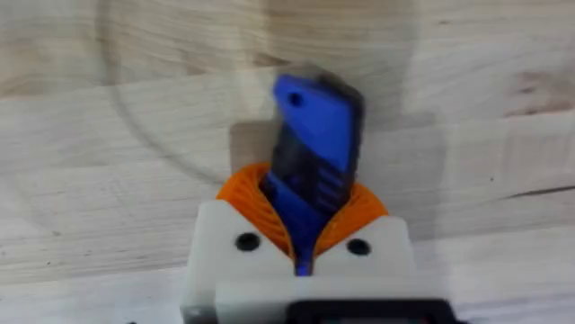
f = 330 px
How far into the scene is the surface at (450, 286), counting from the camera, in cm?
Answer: 26.0
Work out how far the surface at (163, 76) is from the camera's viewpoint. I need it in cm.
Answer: 16.9
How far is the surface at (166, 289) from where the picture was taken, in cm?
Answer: 25.0
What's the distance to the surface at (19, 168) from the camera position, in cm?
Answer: 19.3
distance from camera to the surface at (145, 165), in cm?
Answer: 19.5
